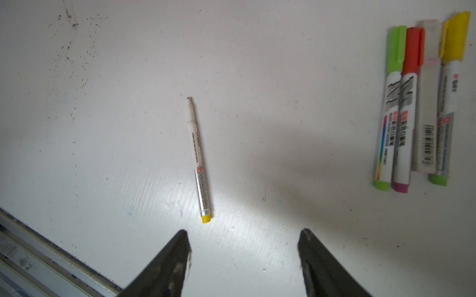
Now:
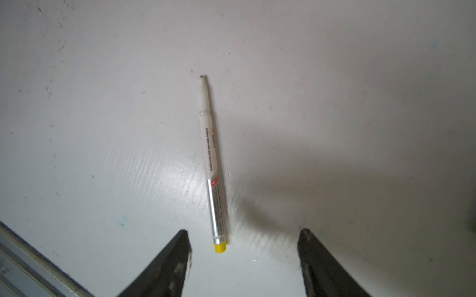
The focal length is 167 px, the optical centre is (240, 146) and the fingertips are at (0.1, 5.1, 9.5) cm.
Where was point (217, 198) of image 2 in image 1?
[202, 182]
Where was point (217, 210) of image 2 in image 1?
[202, 190]
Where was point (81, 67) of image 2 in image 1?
[99, 96]
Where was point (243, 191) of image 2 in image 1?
[221, 175]
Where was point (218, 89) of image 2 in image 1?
[200, 105]
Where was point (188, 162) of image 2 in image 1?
[180, 159]
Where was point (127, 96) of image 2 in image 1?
[134, 115]
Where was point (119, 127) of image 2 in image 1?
[128, 138]
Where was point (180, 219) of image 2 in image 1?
[176, 203]
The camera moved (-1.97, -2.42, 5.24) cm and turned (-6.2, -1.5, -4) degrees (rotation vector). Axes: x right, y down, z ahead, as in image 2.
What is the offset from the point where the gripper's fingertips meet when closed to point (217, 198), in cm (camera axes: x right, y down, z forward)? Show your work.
Match in image 1: (202, 182)
Lens distortion: small
Corrected for the turn = (202, 182) rotated by (6.2, 1.5, 4) degrees = (205, 161)
Parallax in y = 161 − 198 = -37 px
Pixels from centre = 161 − 146 = 15 px
Depth = (focal length × move down − pixels from centre × move ahead) ÷ parallax = (167 × (-2.42) − 15 × 5.24) ÷ (-37) = (-404.14 − 78.6) ÷ (-37) = -482.74 ÷ (-37) = 13.0 cm
Right of the camera ≈ -1.8 cm
Down from the camera ≈ 3.9 cm
Offset = (right, down, depth) − fingertips = (-1.8, 3.9, 13.0) − (0.1, 5.1, 9.5) = (-1.9, -1.2, 3.5) cm
Between the fingers? no
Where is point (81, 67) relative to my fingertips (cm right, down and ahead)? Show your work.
Match in image 1: (99, 96)
Lens distortion: small
Corrected for the turn = (99, 96) rotated by (6.2, 1.5, 4) degrees = (105, 67)
Parallax in x = 105 − 81 = 24 px
Pixels from centre = 105 − 240 = -135 px
Depth = (focal length × move right − pixels from centre × move ahead) ÷ parallax = (167 × (-1.97) − (-135) × 5.24) ÷ 24 = (-328.99 − (-707.4)) ÷ 24 = 378.41 ÷ 24 = 15.8 cm
Right of the camera ≈ -15.1 cm
Down from the camera ≈ -7.0 cm
Offset = (right, down, depth) − fingertips = (-15.1, -7.0, 15.8) − (0.1, 5.1, 9.5) = (-15.2, -12.1, 6.3) cm
Between the fingers? no
